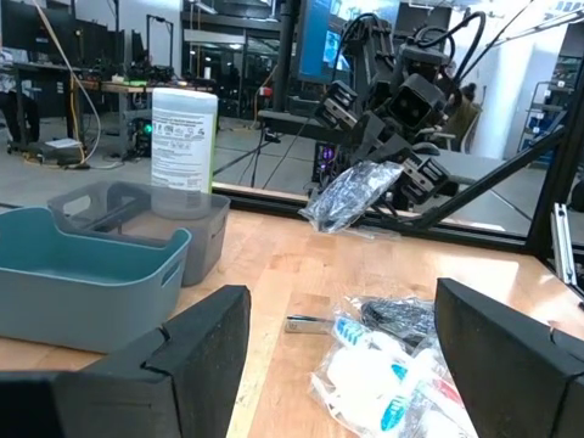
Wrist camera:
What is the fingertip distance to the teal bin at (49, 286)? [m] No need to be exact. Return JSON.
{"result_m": 0.29}
